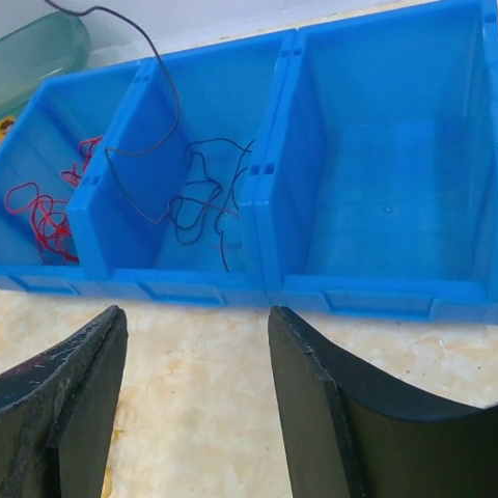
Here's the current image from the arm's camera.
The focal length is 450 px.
**Question:** What's the sideways correction so the jaws line up with the blue bin at 389,197 (centimetres)?
**Answer:** 16.3 centimeters right

**Question:** From the fingertips, how far forward (along the gripper axis) is the blue bin at 389,197 (centimetres)?
**Answer:** 21.2 centimeters

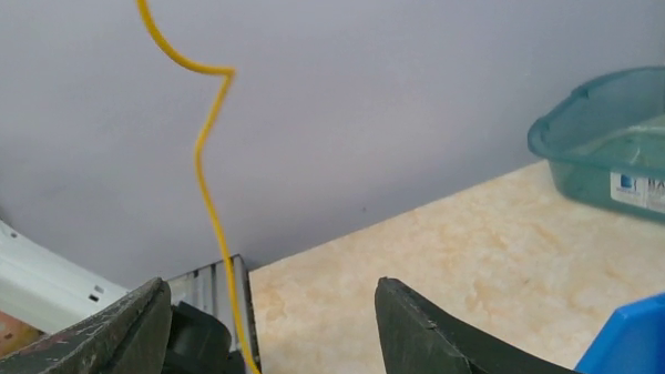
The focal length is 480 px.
**Question:** What's the sideways correction so the jaws line up with the blue bin at 662,333 (centimetres)?
**Answer:** 27.5 centimeters right

**Question:** From the fingertips, how far forward (along the gripper axis) is the blue bin at 662,333 (centimetres)?
**Answer:** 7.8 centimeters

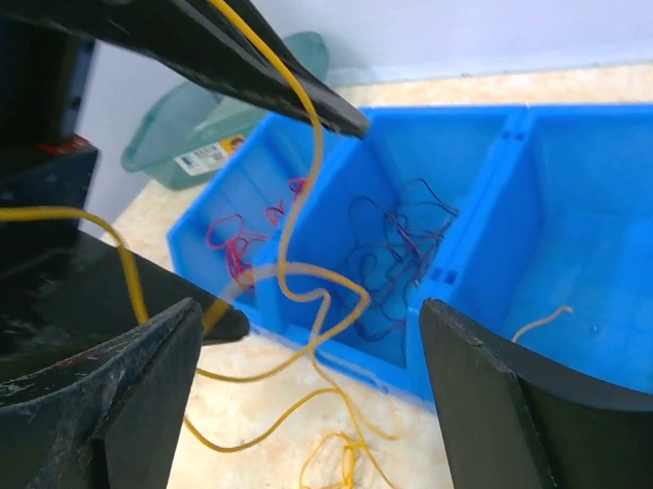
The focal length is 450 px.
**Question:** What's the sideways correction so the jaws line up with the blue bin at 611,231 (centimetres)?
**Answer:** 24.7 centimeters right

**Question:** From the fingertips, how far forward (along the gripper axis) is the blue bin at 611,231 (centimetres)?
**Answer:** 16.9 centimeters

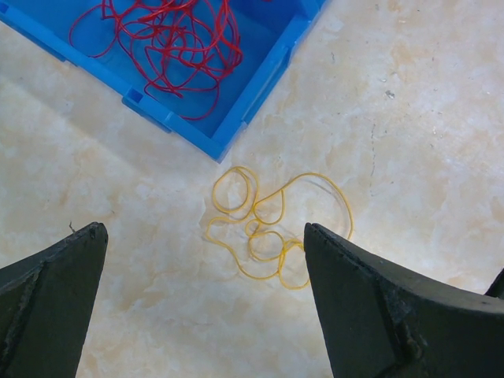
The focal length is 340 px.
**Question:** What's the sideways correction so the jaws line up with the blue bin at 273,21 (centimetres)?
**Answer:** 6.4 centimeters right

**Question:** From the fingertips, how far forward (along the gripper axis) is the blue bin at 273,21 (centimetres)?
**Answer:** 24.2 centimeters

